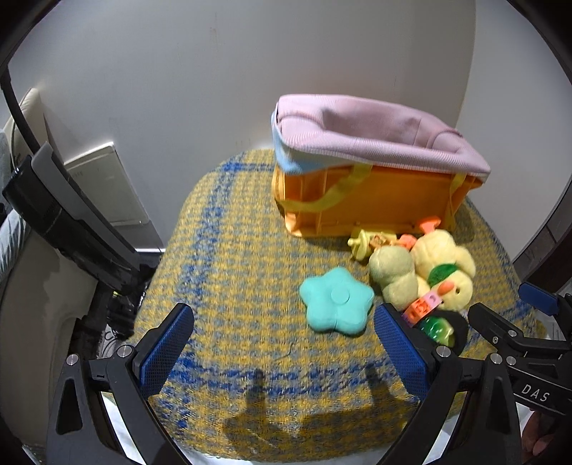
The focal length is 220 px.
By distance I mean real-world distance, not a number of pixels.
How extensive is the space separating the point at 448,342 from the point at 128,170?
733mm

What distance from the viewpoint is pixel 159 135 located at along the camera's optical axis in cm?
40.8

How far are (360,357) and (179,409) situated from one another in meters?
0.198

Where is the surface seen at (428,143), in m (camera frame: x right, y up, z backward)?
(0.219, 0.151, -0.258)

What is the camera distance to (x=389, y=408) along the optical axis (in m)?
0.158

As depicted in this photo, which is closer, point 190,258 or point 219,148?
point 190,258

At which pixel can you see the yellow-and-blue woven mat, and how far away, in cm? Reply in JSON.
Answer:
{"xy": [228, 258], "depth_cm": 27.4}

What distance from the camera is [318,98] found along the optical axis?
0.940ft

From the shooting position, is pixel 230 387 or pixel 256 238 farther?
pixel 256 238

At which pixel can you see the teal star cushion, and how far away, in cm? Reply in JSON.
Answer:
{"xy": [335, 300], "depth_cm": 21.8}

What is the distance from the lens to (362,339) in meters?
0.210

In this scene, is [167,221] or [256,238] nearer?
[256,238]

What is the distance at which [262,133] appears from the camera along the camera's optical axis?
432mm

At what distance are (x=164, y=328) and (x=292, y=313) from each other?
167 mm

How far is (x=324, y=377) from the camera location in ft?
0.612

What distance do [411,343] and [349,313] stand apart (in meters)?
0.142

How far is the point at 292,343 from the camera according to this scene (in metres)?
0.210

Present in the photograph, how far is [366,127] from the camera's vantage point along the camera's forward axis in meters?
0.315

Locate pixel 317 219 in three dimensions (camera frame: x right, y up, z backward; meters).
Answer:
(0.041, 0.029, -0.274)
